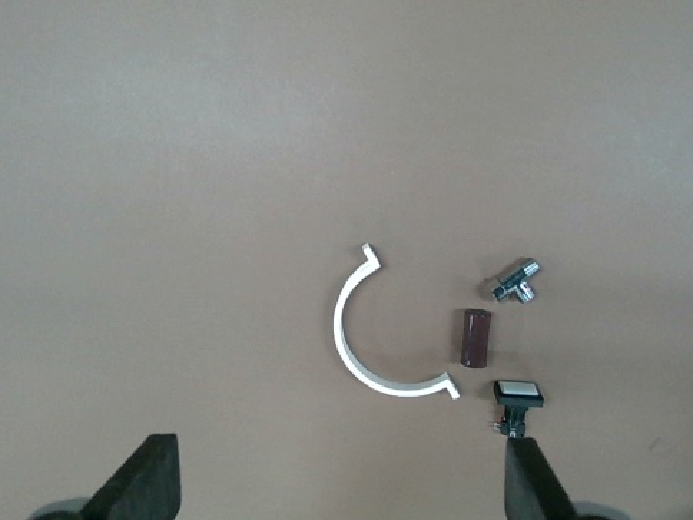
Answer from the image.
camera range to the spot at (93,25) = 61 cm
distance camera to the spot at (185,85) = 61 cm
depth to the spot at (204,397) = 66 cm
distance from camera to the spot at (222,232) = 63 cm
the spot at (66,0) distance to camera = 61 cm
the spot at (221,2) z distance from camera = 59 cm
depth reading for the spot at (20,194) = 64 cm
